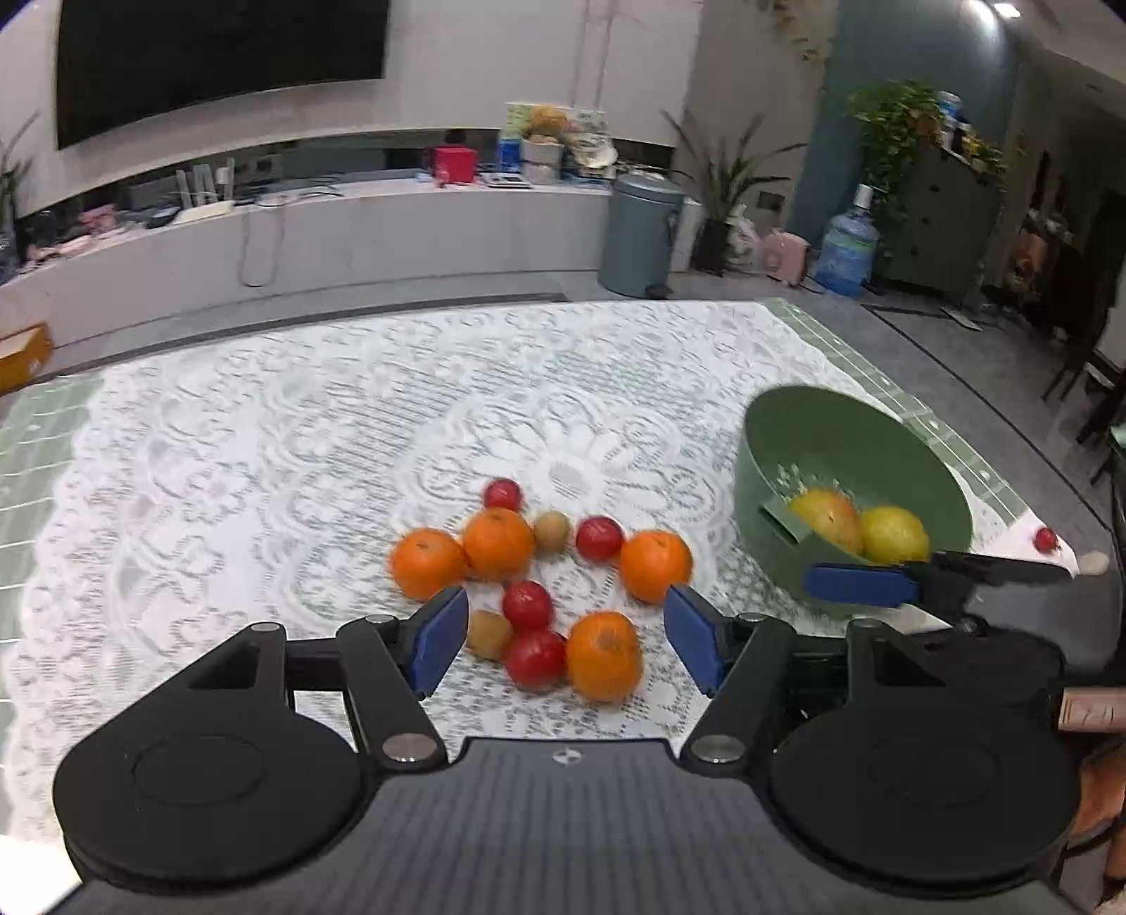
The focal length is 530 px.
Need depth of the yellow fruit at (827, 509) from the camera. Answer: The camera is 31.7 centimeters from the yellow fruit at (827, 509).
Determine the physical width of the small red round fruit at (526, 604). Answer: 2.8 centimeters or so.
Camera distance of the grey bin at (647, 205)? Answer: About 152.7 centimeters.
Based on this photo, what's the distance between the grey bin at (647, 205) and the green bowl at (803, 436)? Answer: The distance is about 138.5 centimeters.
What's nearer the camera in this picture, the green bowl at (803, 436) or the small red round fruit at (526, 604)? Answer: That would be the small red round fruit.
